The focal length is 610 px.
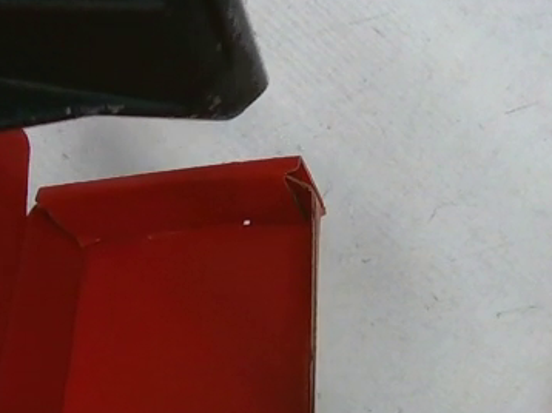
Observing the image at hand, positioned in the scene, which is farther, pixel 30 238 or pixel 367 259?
pixel 367 259

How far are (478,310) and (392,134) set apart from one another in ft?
0.299

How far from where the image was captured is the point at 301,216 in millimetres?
186

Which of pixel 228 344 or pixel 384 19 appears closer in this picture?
pixel 228 344

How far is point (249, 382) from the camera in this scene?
0.615 ft

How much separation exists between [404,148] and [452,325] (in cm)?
8.4

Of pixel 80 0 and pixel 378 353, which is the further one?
pixel 378 353

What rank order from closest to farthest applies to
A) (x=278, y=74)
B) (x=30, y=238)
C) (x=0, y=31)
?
(x=0, y=31) < (x=30, y=238) < (x=278, y=74)

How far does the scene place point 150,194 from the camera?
0.181 metres

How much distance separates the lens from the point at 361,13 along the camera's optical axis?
27.7 cm

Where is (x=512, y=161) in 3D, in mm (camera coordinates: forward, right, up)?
(287, 114, 22)

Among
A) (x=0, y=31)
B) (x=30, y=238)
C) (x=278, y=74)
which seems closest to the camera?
(x=0, y=31)

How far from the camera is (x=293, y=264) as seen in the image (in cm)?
19.0

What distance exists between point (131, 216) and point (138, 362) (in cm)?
4.9

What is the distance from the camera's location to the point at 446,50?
0.284m

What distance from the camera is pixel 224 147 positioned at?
26.5cm

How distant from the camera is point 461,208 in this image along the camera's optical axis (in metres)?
0.280

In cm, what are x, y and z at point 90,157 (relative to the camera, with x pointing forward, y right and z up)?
(25.6, -7.7, 2.0)

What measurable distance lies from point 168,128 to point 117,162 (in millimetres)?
26

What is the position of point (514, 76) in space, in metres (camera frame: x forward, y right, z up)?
(0.290, 0.117, 0.064)

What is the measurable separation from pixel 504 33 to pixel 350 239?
0.129 m

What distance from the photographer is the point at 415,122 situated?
0.913ft

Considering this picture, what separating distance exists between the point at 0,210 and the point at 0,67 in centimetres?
10.6
